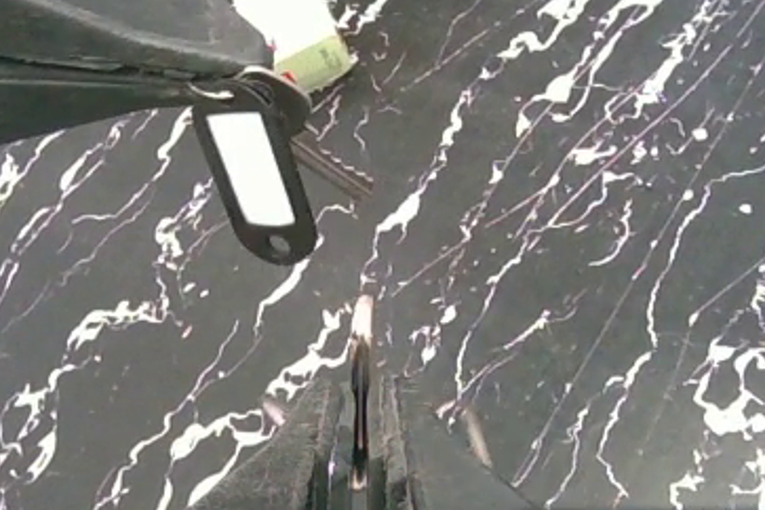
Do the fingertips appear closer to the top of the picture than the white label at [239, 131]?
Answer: No.
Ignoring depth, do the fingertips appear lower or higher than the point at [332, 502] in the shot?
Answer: In the shot, the fingertips appear higher than the point at [332, 502].
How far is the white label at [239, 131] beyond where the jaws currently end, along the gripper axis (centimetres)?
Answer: 6.2 cm in the pointing direction.
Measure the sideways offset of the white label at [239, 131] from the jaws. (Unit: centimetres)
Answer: About 2.3 cm to the left.
